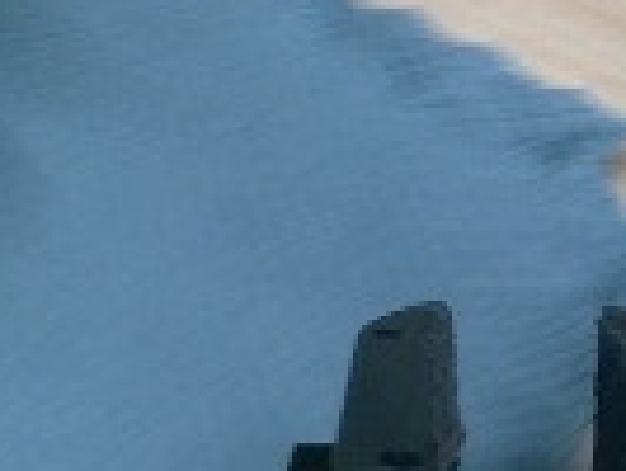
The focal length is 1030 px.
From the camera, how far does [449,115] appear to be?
0.15m

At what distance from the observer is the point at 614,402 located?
3.46 inches

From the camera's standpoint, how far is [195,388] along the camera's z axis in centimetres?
11.7

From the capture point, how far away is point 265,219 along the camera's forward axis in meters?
0.14

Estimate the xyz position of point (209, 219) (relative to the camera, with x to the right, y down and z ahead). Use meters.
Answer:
(-0.013, -0.002, 0.137)

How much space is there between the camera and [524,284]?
0.12 m

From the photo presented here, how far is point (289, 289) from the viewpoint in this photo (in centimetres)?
12.8

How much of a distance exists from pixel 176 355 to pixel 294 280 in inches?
0.70

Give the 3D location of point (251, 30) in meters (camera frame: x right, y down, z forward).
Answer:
(-0.009, -0.031, 0.167)

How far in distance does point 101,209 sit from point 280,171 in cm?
2.4

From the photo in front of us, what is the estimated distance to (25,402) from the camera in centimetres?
11.7

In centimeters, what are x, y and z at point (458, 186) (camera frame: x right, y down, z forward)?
(2.0, -0.6, 13.9)

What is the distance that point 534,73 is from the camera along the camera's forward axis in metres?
0.16

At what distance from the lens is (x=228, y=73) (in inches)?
6.28

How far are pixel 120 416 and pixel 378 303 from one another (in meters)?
0.03

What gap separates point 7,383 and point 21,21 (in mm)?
75
